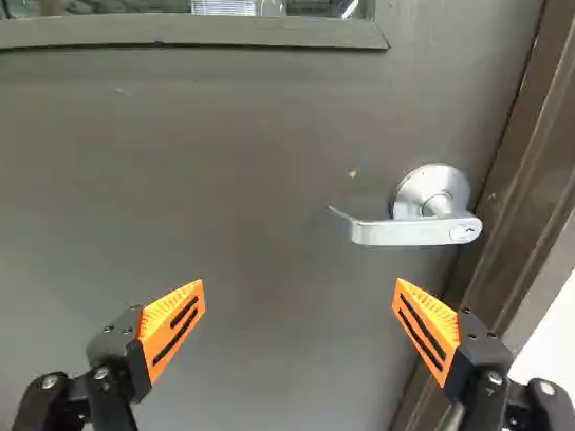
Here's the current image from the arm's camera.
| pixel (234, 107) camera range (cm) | 25 |
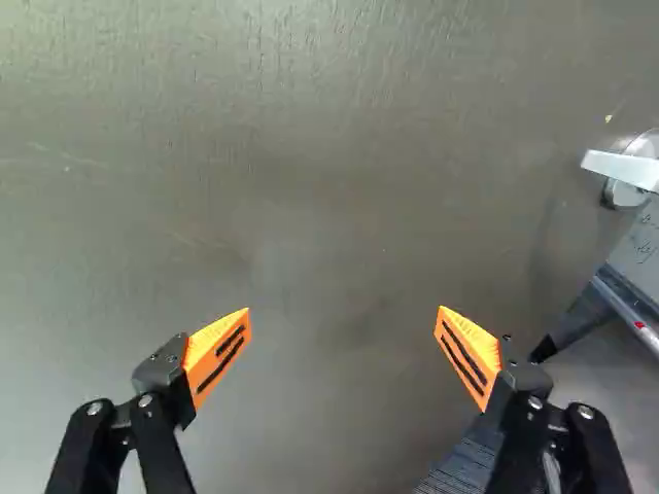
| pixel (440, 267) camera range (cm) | 25 |
